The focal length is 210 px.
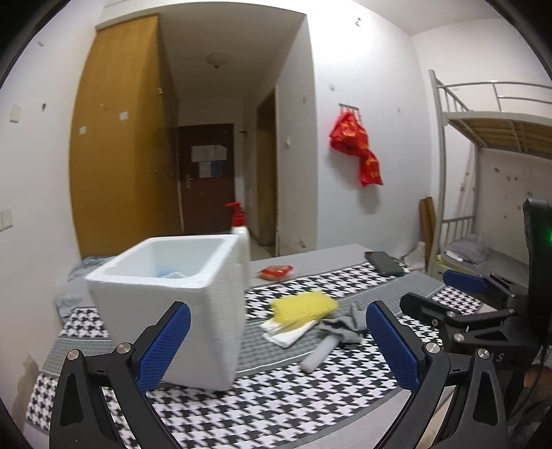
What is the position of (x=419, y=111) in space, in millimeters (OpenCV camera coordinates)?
(1558, -1415, 1623)

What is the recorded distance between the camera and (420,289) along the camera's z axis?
1.391 ft

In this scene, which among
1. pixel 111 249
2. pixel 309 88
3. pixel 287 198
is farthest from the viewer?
pixel 287 198

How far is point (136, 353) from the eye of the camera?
6.1 cm

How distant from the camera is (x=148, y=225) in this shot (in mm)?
1431

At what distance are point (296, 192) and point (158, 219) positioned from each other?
1.328 meters

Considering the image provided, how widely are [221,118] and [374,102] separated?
285.6 cm

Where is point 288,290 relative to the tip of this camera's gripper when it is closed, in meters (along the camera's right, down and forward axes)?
(0.026, 0.078, 0.341)

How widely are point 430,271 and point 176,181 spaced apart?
3.657 metres

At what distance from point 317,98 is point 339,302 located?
1448 millimetres

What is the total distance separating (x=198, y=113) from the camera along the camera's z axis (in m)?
3.167

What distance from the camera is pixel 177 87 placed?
238.7cm

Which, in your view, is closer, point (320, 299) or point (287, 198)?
point (320, 299)

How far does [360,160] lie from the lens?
150.5cm

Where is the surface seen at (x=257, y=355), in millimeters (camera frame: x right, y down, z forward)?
(-30, 172, 286)

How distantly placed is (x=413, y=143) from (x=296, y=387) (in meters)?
2.328

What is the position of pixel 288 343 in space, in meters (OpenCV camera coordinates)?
(0.017, 0.157, 0.298)

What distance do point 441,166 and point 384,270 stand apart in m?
1.103

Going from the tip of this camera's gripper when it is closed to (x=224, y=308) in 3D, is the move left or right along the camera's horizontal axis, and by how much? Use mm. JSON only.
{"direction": "left", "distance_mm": 57}

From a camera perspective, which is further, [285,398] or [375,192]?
[375,192]

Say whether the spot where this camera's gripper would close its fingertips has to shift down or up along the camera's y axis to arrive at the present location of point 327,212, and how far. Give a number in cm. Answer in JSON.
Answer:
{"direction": "up", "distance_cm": 24.0}

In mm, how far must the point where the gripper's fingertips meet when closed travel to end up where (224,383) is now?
170

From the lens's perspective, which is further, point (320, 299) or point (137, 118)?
point (137, 118)

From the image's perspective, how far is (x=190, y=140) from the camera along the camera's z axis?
128.52 inches

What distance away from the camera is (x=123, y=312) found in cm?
17.7

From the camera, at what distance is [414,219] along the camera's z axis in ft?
6.345

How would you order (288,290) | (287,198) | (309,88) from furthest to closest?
(287,198) → (309,88) → (288,290)
